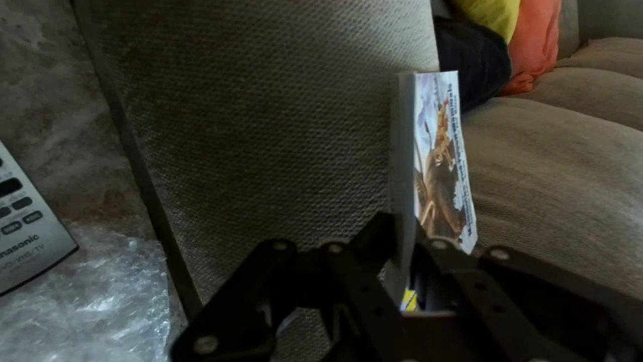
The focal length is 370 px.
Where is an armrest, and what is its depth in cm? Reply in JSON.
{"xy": [266, 125], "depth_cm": 19.3}
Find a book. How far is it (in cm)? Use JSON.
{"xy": [442, 171], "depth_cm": 19.1}
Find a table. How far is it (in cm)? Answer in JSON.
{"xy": [45, 96], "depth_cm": 22.6}
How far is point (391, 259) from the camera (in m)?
0.12
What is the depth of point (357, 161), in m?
0.21
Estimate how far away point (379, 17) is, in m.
0.21
